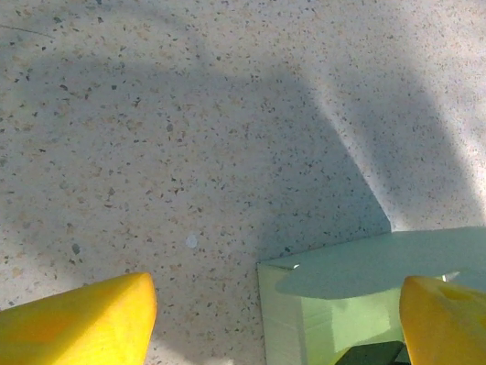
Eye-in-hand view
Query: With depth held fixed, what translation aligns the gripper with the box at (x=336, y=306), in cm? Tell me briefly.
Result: About 4.2 cm right and 13.1 cm down.
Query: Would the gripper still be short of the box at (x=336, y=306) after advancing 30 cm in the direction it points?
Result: No.
